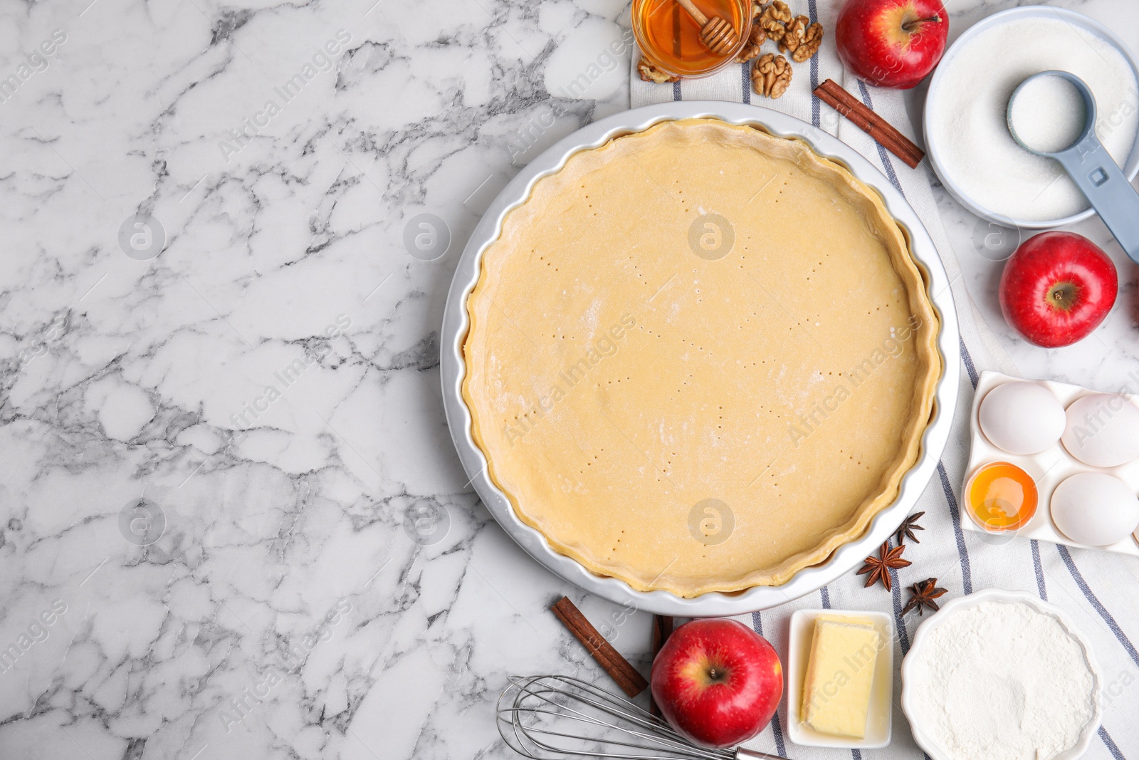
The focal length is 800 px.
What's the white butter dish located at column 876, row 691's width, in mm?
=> 65 millimetres
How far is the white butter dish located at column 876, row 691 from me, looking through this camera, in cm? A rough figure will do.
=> 47 centimetres
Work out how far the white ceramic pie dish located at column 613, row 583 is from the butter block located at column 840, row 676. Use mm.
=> 147 millimetres
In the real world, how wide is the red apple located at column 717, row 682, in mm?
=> 73 millimetres
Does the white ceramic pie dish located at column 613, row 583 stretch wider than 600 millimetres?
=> No
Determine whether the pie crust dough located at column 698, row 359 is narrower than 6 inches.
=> No
